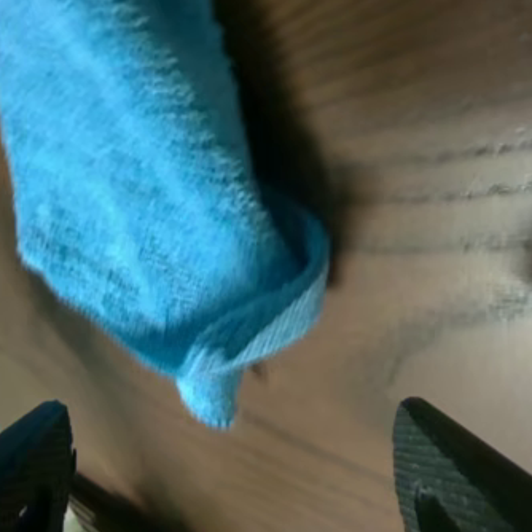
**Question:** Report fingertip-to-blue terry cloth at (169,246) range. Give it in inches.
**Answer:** Roughly 2.4 inches.

